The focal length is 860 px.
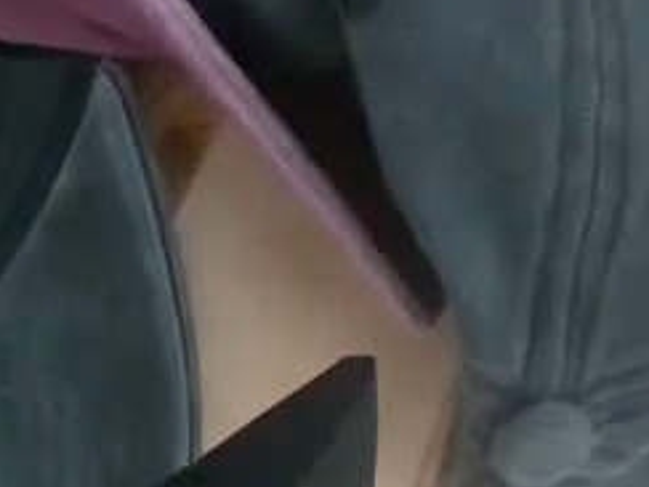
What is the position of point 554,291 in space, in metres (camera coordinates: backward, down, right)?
(-0.138, 0.008, 0.038)

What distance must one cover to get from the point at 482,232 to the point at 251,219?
102 mm

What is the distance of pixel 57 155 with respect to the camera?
0.20m

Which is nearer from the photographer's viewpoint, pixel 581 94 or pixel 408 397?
pixel 581 94

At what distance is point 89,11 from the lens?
18.3 centimetres

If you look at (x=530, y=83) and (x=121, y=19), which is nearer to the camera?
(x=530, y=83)

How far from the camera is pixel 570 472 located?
0.16 meters

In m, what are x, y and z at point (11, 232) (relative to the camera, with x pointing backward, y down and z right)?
(-0.196, -0.002, -0.065)

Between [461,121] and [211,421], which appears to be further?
[211,421]

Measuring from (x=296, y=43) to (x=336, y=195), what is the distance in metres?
0.03

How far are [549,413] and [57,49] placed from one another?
0.418ft

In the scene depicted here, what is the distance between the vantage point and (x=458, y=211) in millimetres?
134

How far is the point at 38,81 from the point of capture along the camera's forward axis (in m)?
0.20

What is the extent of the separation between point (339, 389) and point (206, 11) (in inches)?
3.39

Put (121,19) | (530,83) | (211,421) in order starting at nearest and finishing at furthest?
(530,83), (121,19), (211,421)

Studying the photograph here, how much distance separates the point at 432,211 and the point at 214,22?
2.10 inches

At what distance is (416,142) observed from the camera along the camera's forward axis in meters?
0.13

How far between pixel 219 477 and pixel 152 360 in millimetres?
125

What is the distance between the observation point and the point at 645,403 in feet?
0.50

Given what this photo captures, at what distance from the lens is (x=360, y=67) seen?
0.13 m

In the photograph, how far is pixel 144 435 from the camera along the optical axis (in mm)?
195

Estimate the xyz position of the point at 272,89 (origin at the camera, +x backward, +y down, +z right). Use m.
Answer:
(-0.160, -0.028, -0.009)

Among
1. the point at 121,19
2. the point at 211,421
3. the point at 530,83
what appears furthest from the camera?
the point at 211,421
